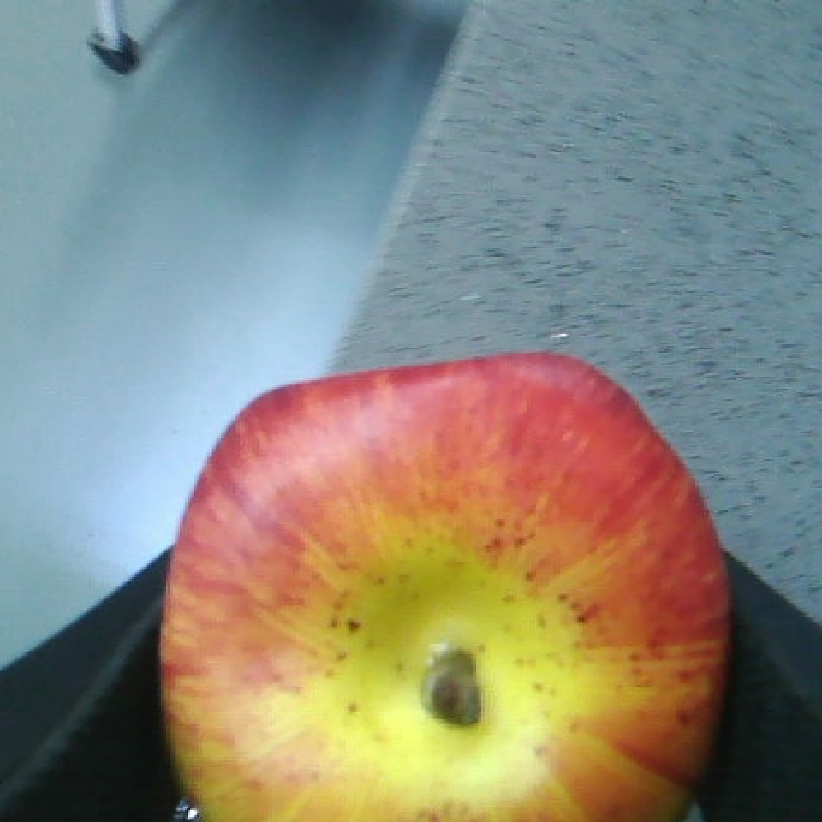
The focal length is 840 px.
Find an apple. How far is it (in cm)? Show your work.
Pixel: (447, 591)
Opposite edges: (166, 587), (726, 587)
Size in the image = 726 - 166 = 560 px
Actual size ≈ 6.0 cm
Depth = focal length · actual size / size in the image = 840 · 6.0 / 560 = 9.0 cm
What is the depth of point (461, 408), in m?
0.09
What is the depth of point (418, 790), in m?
0.08
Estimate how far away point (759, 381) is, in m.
0.28
